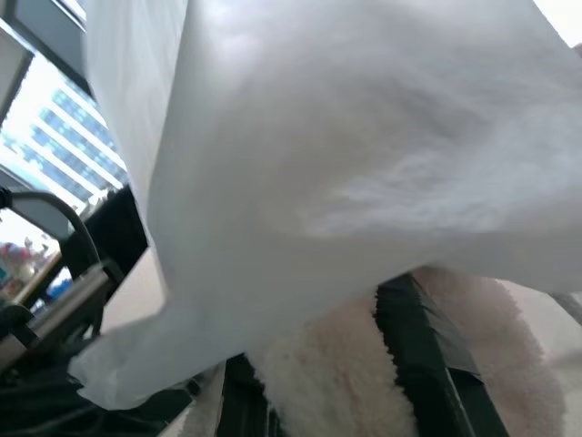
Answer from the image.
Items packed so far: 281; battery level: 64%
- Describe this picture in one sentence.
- A thin, whitish sheet or bag fills much of the view, with fluffy pale pink material and dark straps or bars below it and a bright window at the upper left.
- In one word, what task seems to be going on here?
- Bagging
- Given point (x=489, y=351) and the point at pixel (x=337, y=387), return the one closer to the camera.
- the point at pixel (x=337, y=387)
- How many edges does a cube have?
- 12 edges
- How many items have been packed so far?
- 281 items
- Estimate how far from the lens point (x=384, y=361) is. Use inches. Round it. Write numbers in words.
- two inches
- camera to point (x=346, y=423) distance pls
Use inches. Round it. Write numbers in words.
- two inches
